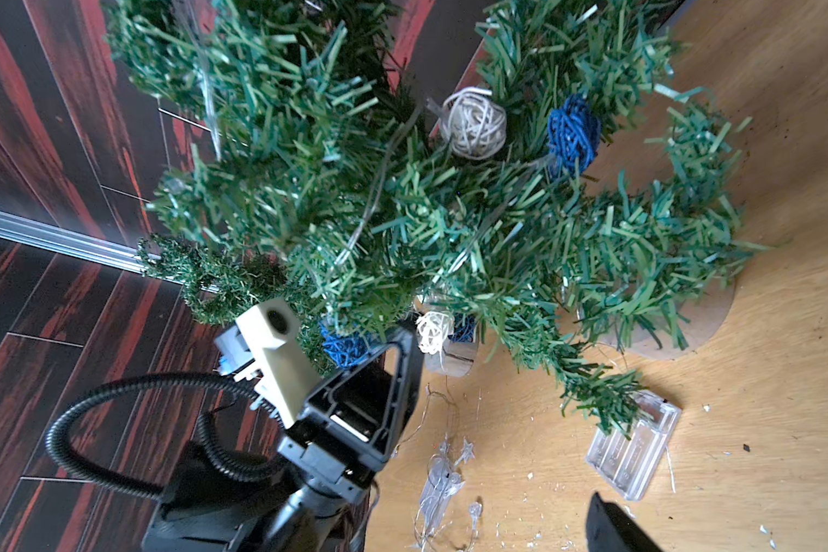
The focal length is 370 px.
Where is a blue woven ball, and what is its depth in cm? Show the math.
Position in the image: (573, 127)
Edge pixels: (555, 109), (592, 161)
Span in pixels = √((592 − 555)² + (161 − 109)²) = 64 px
True span ≈ 2.6 cm
Depth = focal length × true span ÷ span in pixels = 370 × 2.6 ÷ 64 = 15.0 cm
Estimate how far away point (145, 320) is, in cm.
82.1
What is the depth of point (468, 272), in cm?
14.7
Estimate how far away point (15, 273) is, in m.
0.742
